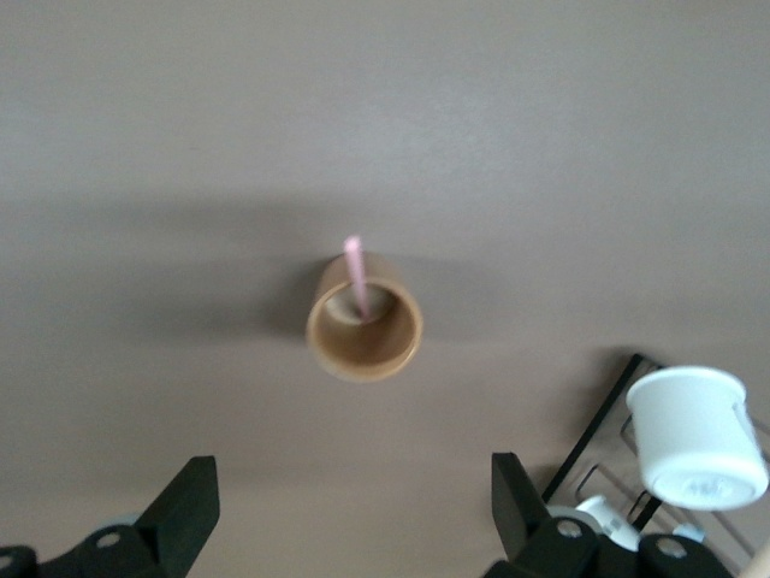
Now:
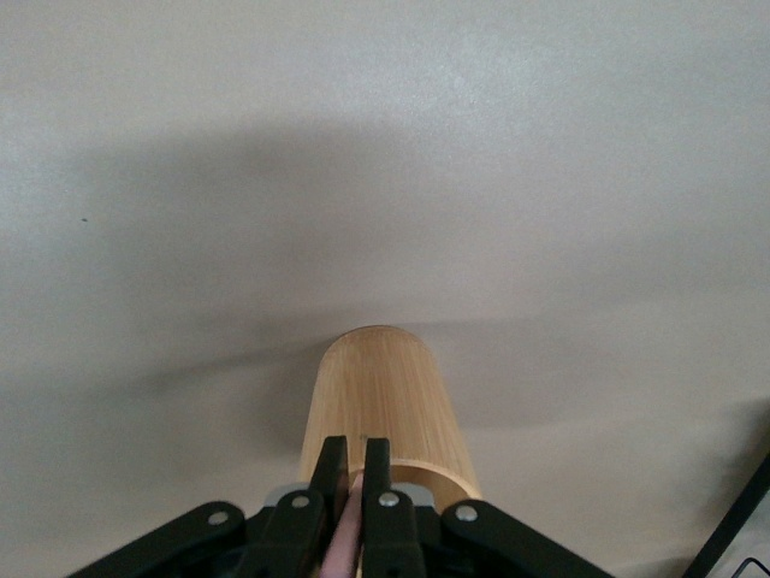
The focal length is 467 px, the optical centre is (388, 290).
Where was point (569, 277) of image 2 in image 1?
[492, 237]
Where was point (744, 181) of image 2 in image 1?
[602, 193]
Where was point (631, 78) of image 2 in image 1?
[539, 119]
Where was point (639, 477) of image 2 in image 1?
[526, 394]
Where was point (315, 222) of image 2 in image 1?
[336, 172]
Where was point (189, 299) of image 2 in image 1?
[242, 209]
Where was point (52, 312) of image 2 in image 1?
[145, 202]
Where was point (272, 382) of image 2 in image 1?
[285, 279]
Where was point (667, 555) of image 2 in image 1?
[541, 462]
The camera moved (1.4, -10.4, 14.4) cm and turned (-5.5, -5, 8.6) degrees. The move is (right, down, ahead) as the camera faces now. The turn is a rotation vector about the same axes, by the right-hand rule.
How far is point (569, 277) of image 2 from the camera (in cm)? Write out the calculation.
Match in image 1: (492, 237)
Lens distortion: small
Without the rotation = (492, 237) rotated by (5.5, 5, -8.6) degrees = (525, 170)
Shift in y = 170 − 277 = -107 px
Pixels from centre = 170 − 290 = -120 px
Depth = (focal length × move down − pixels from centre × move ahead) ÷ shift = (467 × (-10.4) − (-120) × 14.4) ÷ (-107) = (-4856.8 − (-1728)) ÷ (-107) = -3128.8 ÷ (-107) = 29.2 cm
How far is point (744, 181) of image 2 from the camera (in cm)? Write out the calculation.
Match in image 1: (602, 193)
Lens distortion: small
Without the rotation = (602, 193) rotated by (5.5, 5, -8.6) degrees = (639, 103)
Shift in x = 639 − 744 = -105 px
Pixels from centre = 639 − 388 = 251 px
Depth = (focal length × move right − pixels from centre × move ahead) ÷ shift = (467 × 1.4 − 251 × 14.4) ÷ (-105) = (653.8 − 3614.4) ÷ (-105) = -2960.6 ÷ (-105) = 28.2 cm
